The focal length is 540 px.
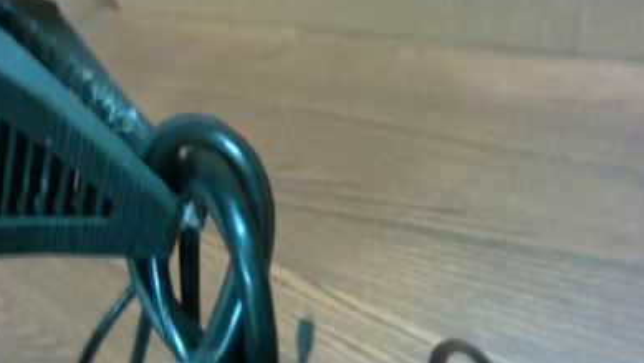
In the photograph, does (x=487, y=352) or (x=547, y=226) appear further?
(x=547, y=226)

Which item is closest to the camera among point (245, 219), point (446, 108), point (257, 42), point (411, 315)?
point (245, 219)

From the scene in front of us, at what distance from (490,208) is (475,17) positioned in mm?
270

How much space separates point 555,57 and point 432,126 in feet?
0.548

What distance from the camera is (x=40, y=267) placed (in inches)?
22.43

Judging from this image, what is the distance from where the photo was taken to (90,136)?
0.371 feet

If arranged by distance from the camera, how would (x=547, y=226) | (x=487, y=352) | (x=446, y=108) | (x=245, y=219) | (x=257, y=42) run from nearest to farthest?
(x=245, y=219) < (x=487, y=352) < (x=547, y=226) < (x=446, y=108) < (x=257, y=42)

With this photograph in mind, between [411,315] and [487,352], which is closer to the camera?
[487,352]

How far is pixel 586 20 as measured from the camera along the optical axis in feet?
1.945

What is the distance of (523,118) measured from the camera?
1.863 feet

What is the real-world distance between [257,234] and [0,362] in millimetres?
509

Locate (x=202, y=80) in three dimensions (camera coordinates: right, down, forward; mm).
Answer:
(-172, -145, 766)

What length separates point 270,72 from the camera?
0.742 metres

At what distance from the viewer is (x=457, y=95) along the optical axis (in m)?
0.617

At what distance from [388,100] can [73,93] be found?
0.534 meters

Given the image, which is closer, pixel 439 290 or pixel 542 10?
pixel 439 290

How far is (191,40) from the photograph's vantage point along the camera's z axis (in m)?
0.863

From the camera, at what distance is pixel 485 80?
2.049 feet

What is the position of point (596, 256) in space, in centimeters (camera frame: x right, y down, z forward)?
(21.6, 5.9, 44.1)

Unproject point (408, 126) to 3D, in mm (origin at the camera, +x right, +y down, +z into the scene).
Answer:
(92, -59, 597)

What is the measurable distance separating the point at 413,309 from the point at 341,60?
387 millimetres

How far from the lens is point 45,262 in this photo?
0.574m

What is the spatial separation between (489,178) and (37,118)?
465 mm
